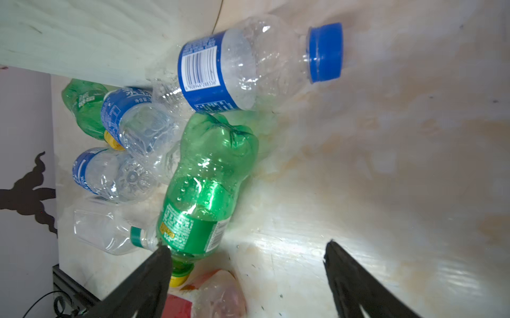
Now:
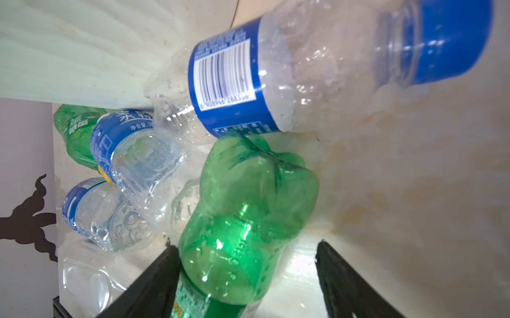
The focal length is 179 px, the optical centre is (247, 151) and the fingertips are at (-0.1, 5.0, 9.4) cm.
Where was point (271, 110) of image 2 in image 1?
[230, 93]
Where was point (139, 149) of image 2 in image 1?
[142, 116]
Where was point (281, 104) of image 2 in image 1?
[236, 89]
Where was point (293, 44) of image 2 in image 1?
[244, 51]
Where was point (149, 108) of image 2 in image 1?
[148, 88]
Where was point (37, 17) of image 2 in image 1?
[77, 14]
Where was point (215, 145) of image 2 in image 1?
[190, 120]
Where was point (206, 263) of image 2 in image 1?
[189, 197]
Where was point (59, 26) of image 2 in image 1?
[90, 20]
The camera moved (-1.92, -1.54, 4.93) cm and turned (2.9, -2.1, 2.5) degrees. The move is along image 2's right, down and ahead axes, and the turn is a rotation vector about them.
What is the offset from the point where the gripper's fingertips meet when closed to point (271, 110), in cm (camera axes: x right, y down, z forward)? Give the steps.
In image 1: (230, 93)
Lens distortion: small
Without the rotation = (230, 93) rotated by (-2.9, 2.1, -2.5) degrees = (235, 104)
Disparity in x = 235 - 271 = -36 px
Pixels from centre = 235 - 247 = -12 px
Depth = (focal length * move right - pixels from centre * move ahead) / disparity = (179 * (-1.92) - (-12) * 4.93) / (-36) = (-343.68 - (-59.16)) / (-36) = -284.52 / (-36) = 7.9 cm
Right of the camera = (x - centre x) * depth / focal length = (271 - 247) * 7.9 / 179 = 1.1 cm
Down from the camera = (y - centre y) * depth / focal length = (110 - 151) * 7.9 / 179 = -1.8 cm
From the fingertips = (right, down, depth) - fingertips = (1.1, -1.8, 7.9) - (-0.1, 5.0, 9.4) = (1.2, -6.8, -1.5) cm
Would the fingertips close on that exact spot? no
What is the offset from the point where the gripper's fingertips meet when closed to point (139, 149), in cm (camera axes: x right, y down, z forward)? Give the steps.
In image 1: (142, 116)
Lens distortion: small, but non-square pixels can throw off triangulation
Depth by eye ~ 13.0 cm
Right of the camera = (x - centre x) * depth / focal length = (139 - 247) * 13.0 / 179 = -7.8 cm
Down from the camera = (y - centre y) * depth / focal length = (149 - 151) * 13.0 / 179 = -0.1 cm
From the fingertips = (right, down, depth) - fingertips = (-7.8, -0.1, 13.0) - (-0.1, 5.0, 9.4) = (-7.7, -5.1, 3.6) cm
Would the fingertips close on that exact spot? no
